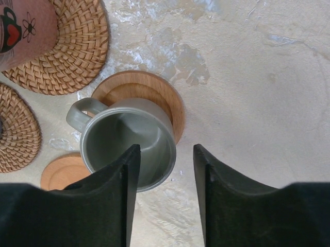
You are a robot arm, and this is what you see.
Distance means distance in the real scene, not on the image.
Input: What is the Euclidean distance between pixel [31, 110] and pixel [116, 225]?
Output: Roughly 6.5 inches
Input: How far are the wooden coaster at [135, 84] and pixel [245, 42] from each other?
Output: Roughly 3.9 inches
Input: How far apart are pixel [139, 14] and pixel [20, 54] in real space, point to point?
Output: Roughly 3.6 inches
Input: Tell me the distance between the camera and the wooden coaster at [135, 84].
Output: Roughly 6.9 inches
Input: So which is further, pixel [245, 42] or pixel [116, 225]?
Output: Pixel [245, 42]
